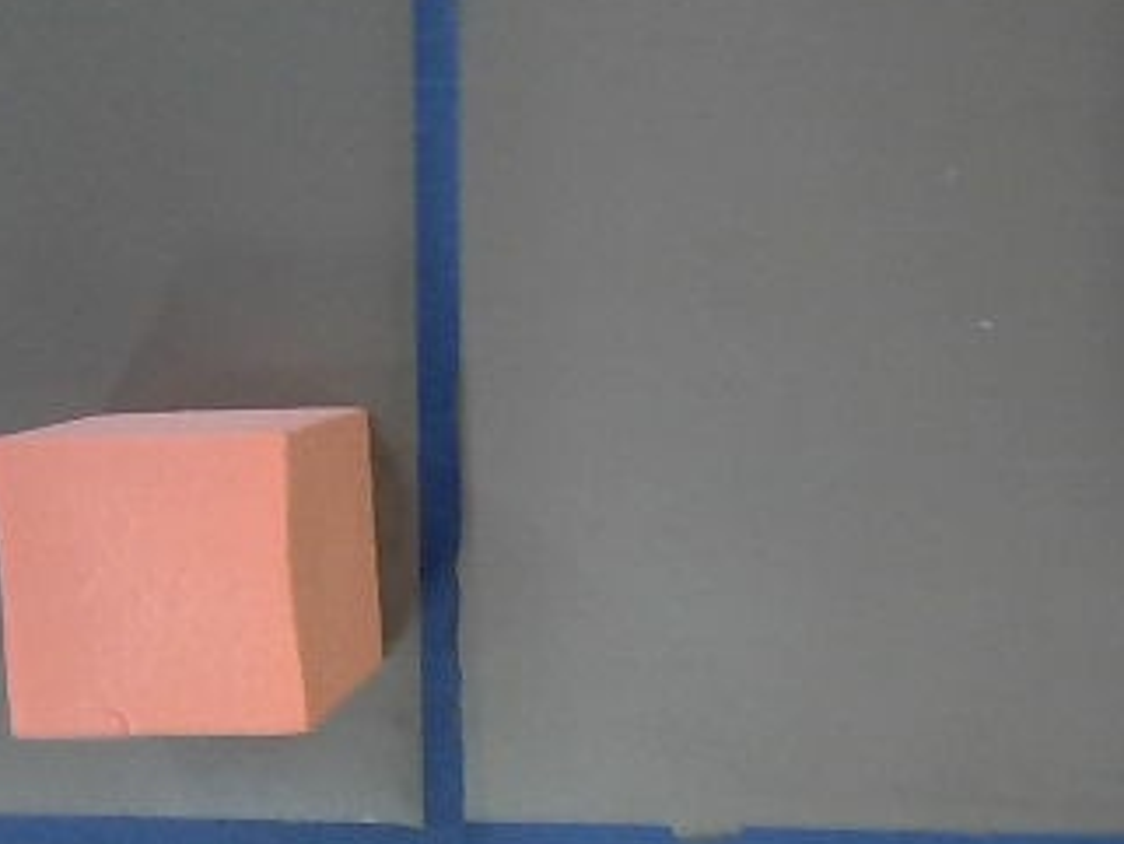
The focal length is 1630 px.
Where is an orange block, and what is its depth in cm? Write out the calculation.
Pixel: (187, 558)
Edge pixels: (0, 583), (374, 566)
Apparent size = √((374 − 0)² + (583 − 566)²) = 374 px
Physical size ≈ 7.7 cm
Distance from the camera = focal length × physical size / apparent size = 1630 × 7.7 / 374 = 33.6 cm
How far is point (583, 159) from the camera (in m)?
0.355
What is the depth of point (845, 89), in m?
0.349
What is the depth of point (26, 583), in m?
0.318
